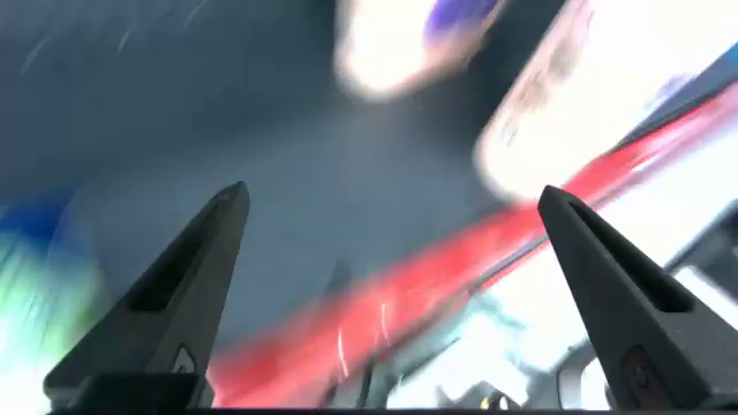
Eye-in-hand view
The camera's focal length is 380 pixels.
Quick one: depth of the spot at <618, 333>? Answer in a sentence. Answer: Relative to the camera, the spot at <618, 333> sits at a depth of 3.4 inches.
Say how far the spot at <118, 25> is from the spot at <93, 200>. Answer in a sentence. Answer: The distance from the spot at <118, 25> to the spot at <93, 200> is 6.8 inches.
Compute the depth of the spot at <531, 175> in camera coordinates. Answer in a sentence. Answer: Looking through the camera, the spot at <531, 175> is about 11.8 inches away.
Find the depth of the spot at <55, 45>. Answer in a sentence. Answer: The spot at <55, 45> lies at roughly 12.5 inches from the camera.
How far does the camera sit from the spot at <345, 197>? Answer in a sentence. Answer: The photo places the spot at <345, 197> at a depth of 11.8 inches.
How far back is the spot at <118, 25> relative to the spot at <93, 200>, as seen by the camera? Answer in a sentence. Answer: Measured from the camera, the spot at <118, 25> sits behind the spot at <93, 200> by 2.6 inches.
